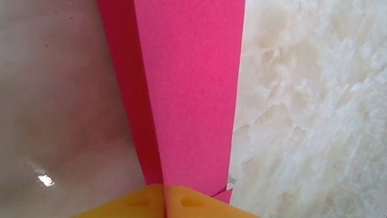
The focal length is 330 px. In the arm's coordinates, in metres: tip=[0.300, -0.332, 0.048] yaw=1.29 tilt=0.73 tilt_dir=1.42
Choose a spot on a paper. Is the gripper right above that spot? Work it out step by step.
Paper: pixel (181, 45)
Where the gripper would land: (105, 152)
Offset right in the image ≈ 0.034 m
Offset up in the image ≈ 0.034 m
Image right, in the arm's axes = (cos(yaw), sin(yaw)) = (cos(1.29), sin(1.29)) = (0.277, 0.961)
Image up, in the arm's axes = (-sin(yaw), cos(yaw)) = (-0.961, 0.277)
Move = offset right * image right + offset up * image up = 0.034 * (0.277, 0.961) + 0.034 * (-0.961, 0.277) = (-0.023, 0.042) m
Target = tip + move = (0.300, -0.332) + (-0.023, 0.042) = (0.277, -0.290) m
Distance to move = sqrt((-0.023)^2 + 0.042^2) = 0.048 m
Lined up (within 0.02 m)? 0.048 >= 0.02, so no
